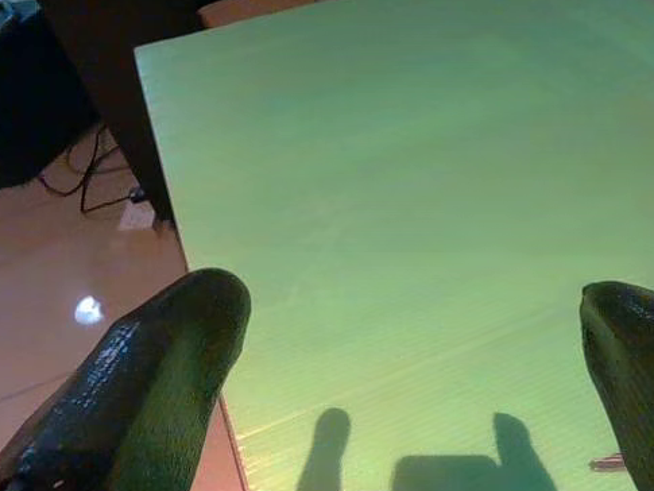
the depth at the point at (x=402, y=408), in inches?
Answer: 9.7 inches
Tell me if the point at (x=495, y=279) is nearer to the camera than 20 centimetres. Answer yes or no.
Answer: no
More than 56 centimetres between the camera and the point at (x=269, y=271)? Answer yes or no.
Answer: no
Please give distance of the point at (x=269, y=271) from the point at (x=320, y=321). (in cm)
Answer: 4.8 centimetres
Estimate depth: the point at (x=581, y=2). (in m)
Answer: 0.506 metres
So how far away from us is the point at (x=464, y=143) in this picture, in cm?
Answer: 37.9 centimetres
